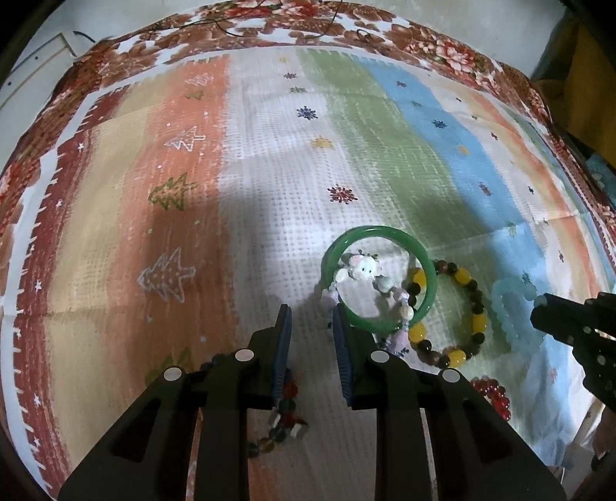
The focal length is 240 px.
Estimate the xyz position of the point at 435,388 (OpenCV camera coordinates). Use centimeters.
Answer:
(4.2, 4.5, 6.3)

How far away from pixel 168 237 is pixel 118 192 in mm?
84

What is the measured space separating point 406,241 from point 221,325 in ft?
0.442

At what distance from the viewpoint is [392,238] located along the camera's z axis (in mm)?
165

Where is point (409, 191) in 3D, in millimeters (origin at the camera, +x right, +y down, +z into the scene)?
(86, -56, 192)

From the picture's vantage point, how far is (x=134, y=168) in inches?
6.44

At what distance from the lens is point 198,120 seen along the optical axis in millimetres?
196

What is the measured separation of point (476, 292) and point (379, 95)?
0.279 meters

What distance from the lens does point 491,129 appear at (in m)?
0.304

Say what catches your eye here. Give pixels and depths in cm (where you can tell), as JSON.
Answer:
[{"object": "red bracelet", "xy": [493, 393]}, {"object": "multicolour bracelet", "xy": [287, 409]}, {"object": "green bangle", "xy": [431, 276]}, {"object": "yellow-and-brown bracelet", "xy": [468, 316]}, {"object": "striped cloth", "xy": [270, 162], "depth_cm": 18.1}, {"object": "pale charm bracelet", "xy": [364, 270]}]

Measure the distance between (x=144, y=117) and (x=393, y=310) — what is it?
327mm

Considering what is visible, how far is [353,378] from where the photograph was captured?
71mm

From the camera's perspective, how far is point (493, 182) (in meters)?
0.227

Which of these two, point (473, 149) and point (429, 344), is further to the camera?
point (473, 149)

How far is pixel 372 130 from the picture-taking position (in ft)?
0.732

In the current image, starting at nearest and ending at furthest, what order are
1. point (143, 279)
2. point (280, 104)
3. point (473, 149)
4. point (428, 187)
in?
point (143, 279), point (428, 187), point (280, 104), point (473, 149)

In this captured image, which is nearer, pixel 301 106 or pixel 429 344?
pixel 429 344

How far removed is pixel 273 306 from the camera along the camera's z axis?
0.444 ft
